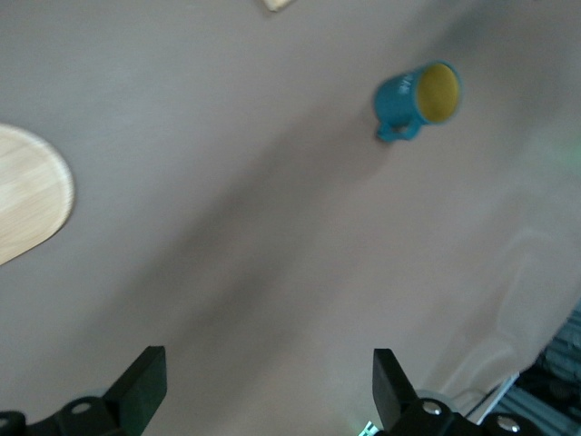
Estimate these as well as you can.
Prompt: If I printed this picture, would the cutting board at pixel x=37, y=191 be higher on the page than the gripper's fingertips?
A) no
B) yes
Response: B

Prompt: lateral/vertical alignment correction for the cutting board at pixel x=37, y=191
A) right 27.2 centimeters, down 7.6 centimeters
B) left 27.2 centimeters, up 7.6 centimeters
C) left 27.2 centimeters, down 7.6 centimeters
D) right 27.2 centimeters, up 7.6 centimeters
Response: B

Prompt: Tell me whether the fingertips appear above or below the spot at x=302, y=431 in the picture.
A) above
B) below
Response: A

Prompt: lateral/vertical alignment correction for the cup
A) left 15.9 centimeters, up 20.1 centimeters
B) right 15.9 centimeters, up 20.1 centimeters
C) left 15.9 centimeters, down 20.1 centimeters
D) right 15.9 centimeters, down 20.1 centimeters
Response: B

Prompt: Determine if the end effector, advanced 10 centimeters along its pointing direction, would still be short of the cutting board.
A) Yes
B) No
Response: A

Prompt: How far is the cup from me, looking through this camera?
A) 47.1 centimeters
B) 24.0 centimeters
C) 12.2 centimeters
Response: A

